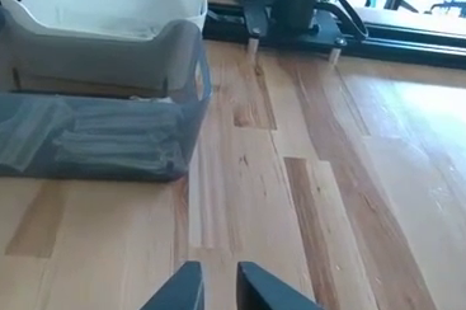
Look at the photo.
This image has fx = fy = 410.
Centering the tool tip on the grey bin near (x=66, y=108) calls for a sideways translation of 93 mm to the left.
In the tool frame, the up-or-down offset from the tool line to the grey bin is 20 mm up.
The approach depth from the fingertips to the grey bin is about 194 mm.
